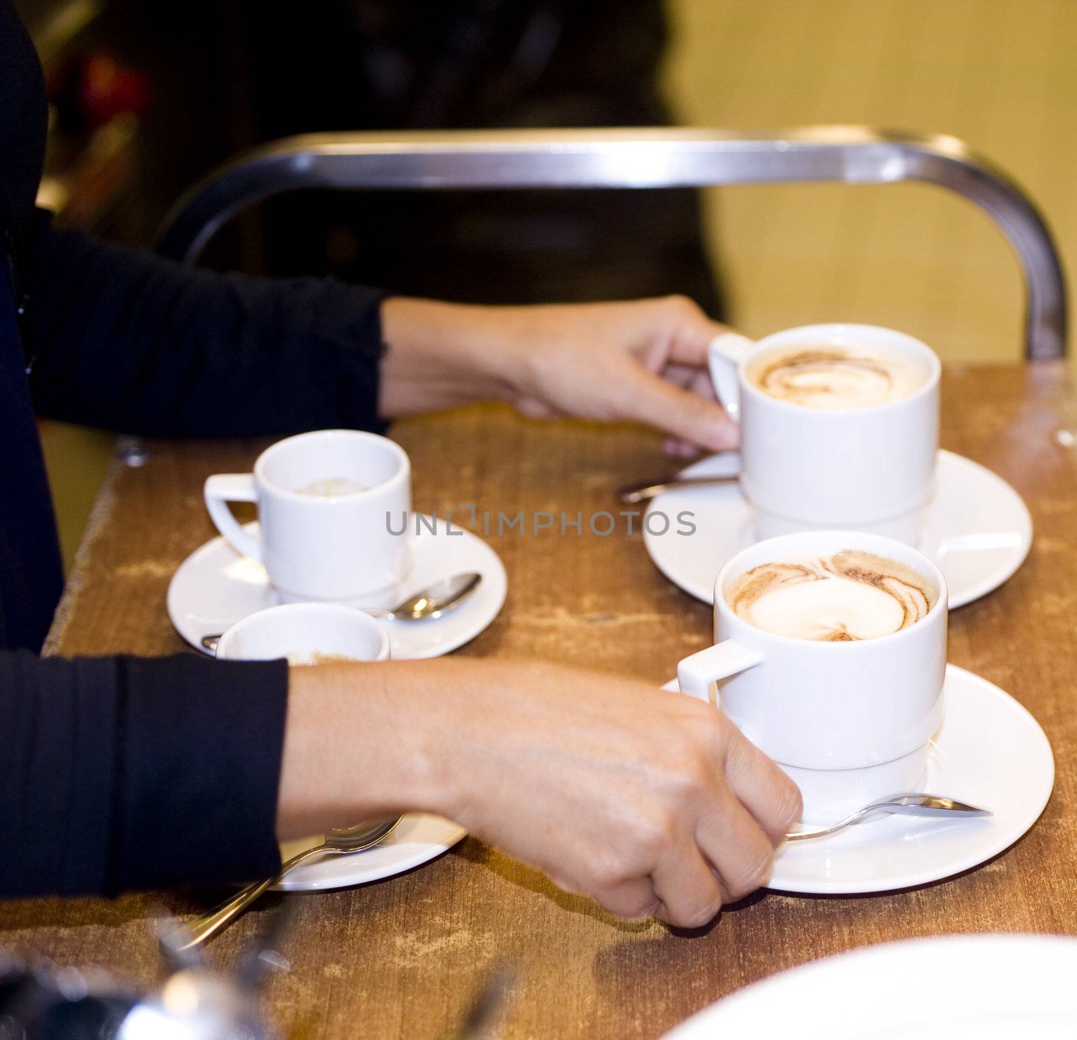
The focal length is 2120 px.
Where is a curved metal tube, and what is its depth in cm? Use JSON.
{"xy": [635, 172], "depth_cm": 101.8}
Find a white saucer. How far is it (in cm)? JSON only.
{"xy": [950, 526], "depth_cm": 85.1}
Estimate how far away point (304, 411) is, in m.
0.954
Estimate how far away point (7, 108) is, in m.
0.841
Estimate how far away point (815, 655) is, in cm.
65.8
